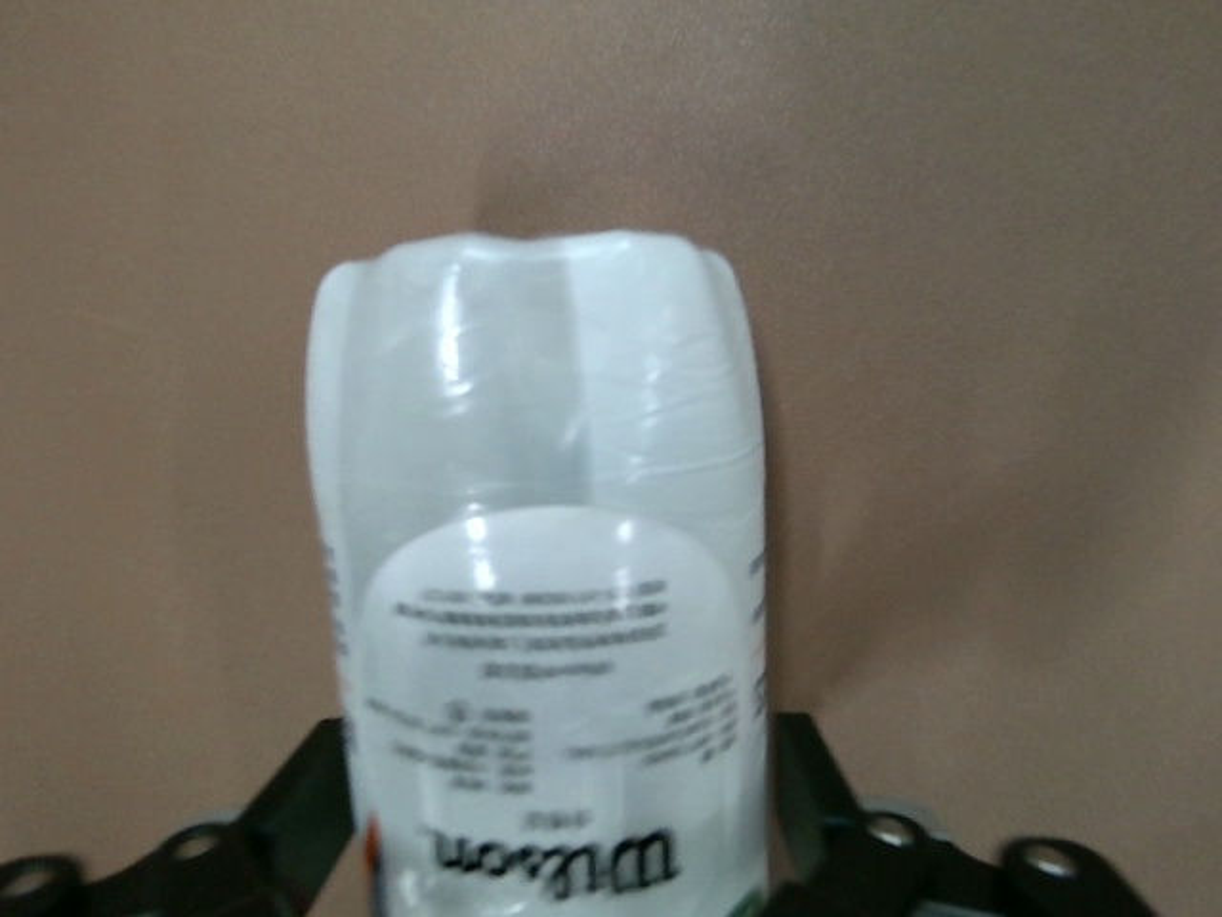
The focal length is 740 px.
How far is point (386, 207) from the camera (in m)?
0.171
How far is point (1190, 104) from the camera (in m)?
0.135
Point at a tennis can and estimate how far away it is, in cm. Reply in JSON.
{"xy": [545, 575], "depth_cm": 11.1}
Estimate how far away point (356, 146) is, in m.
0.170
